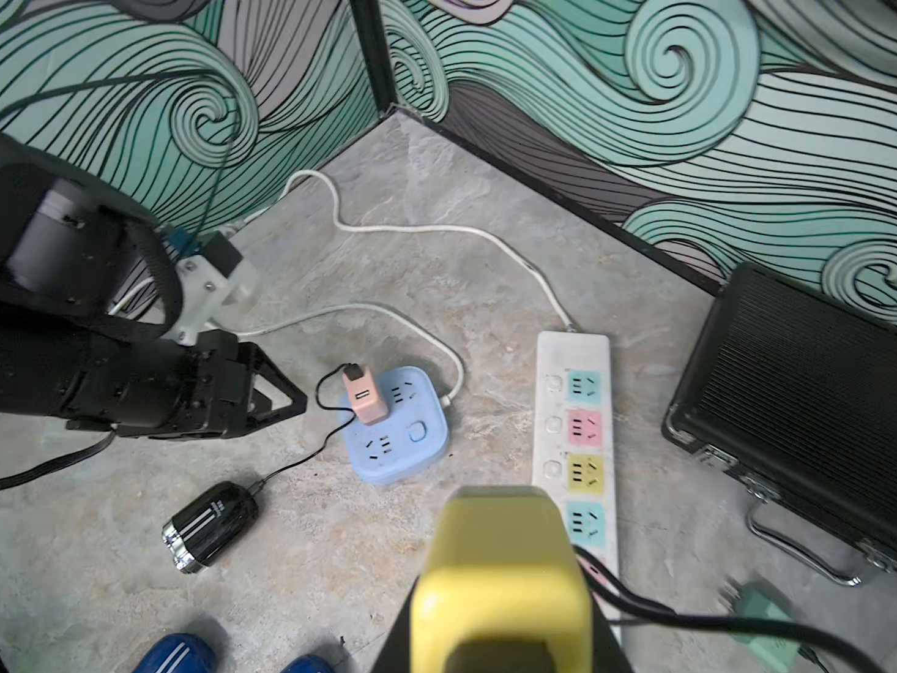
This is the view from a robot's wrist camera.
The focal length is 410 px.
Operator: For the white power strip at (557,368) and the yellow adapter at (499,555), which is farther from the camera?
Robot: white power strip
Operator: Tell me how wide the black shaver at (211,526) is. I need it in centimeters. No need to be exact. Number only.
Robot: 5
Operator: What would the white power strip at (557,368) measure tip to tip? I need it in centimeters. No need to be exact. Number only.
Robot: 20
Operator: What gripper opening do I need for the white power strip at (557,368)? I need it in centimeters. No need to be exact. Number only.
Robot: 8
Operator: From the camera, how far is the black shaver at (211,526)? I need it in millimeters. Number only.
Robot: 367
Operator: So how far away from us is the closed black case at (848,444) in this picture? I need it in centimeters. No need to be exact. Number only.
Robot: 38
